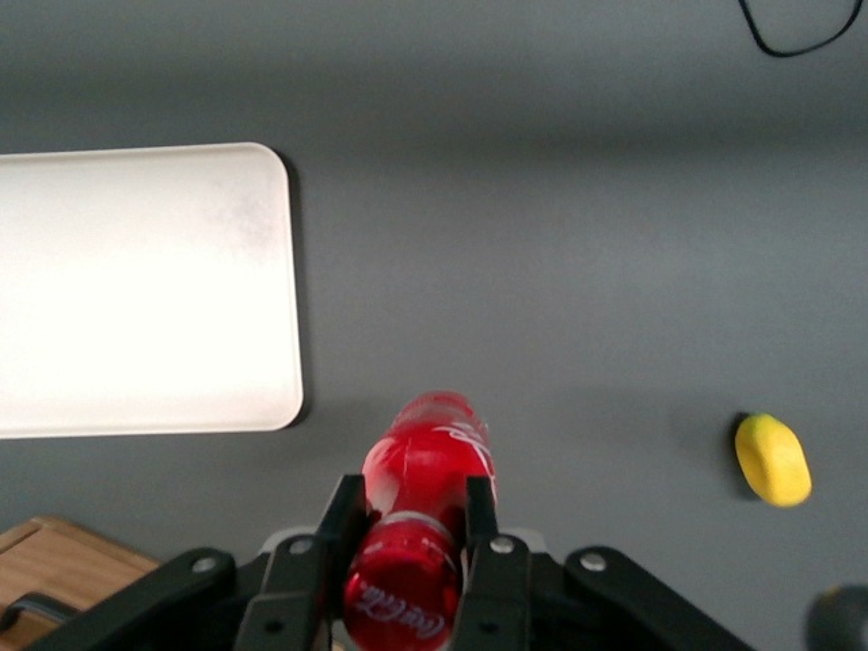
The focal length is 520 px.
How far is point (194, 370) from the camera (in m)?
0.496
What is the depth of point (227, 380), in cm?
49.7
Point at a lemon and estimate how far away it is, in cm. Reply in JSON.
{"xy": [772, 460], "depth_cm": 44.7}
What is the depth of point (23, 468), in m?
0.507
